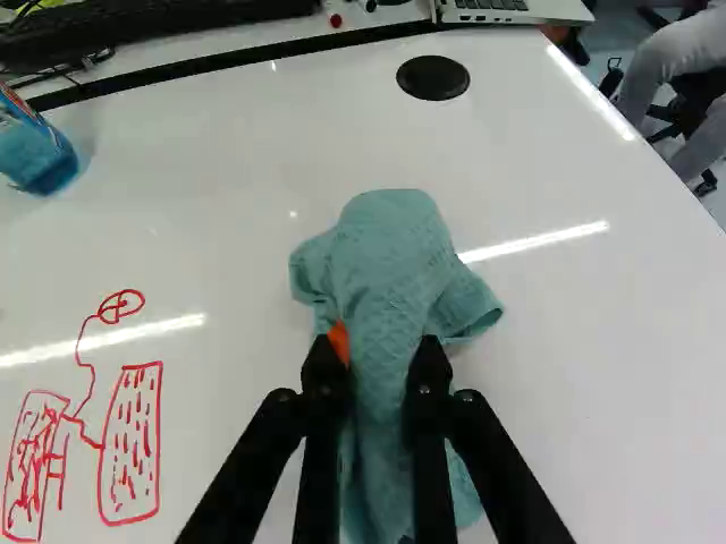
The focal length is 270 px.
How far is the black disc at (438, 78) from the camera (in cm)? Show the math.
Actual span ≈ 8.9 cm
Endpoints: (396, 78), (469, 78)
Span in pixels = 469 - 396 = 73 px
Depth = focal length × actual span / span in pixels = 270 × 8.9 / 73 = 32.9 cm
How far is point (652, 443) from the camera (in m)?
0.177
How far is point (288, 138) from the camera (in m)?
0.296
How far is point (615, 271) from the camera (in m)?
0.229
